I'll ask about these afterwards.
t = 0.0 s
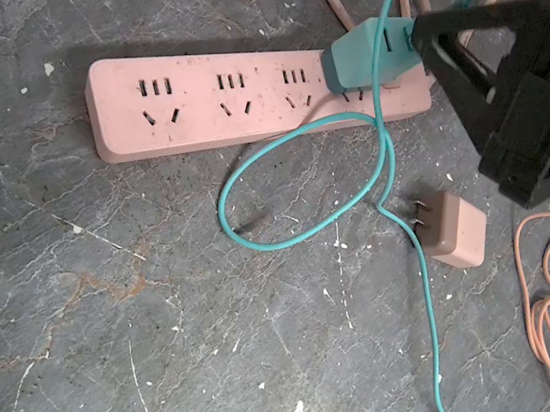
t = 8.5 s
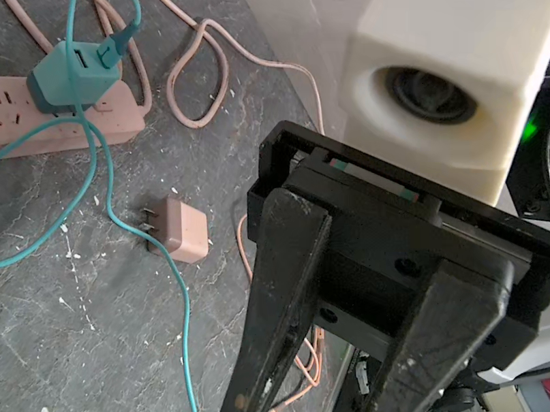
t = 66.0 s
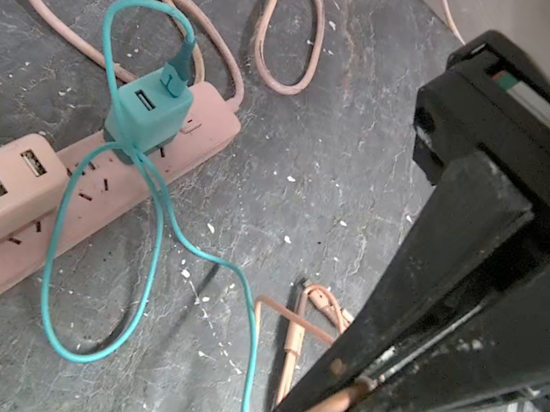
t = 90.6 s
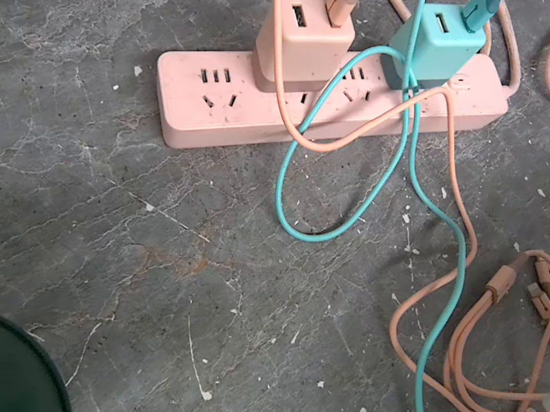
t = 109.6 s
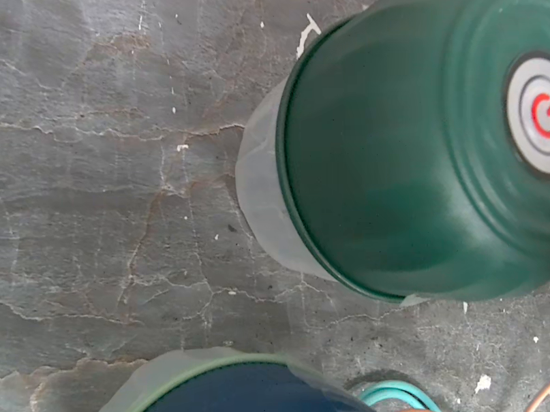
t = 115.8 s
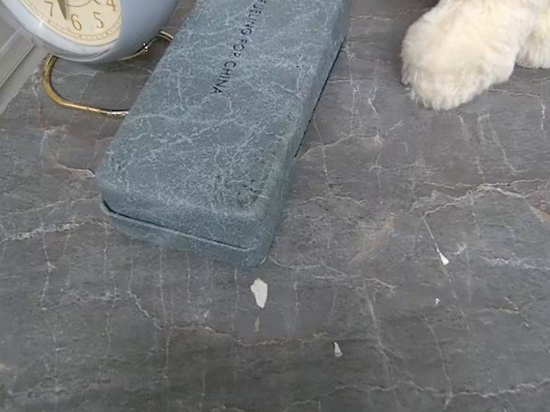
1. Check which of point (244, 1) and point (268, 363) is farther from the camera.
point (244, 1)
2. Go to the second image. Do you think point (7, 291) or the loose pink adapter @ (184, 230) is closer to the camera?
point (7, 291)
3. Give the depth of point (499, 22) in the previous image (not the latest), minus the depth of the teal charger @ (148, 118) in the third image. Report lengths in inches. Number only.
-5.7
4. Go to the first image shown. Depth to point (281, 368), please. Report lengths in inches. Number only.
10.3
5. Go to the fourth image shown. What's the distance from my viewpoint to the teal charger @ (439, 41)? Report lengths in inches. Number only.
9.6
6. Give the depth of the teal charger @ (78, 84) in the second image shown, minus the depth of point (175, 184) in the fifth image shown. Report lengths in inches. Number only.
4.3
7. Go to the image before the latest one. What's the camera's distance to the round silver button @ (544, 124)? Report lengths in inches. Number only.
4.1
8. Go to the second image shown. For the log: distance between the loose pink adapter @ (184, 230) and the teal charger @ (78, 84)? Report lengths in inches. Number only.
5.2
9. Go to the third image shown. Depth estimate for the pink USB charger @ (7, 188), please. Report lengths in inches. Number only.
7.8
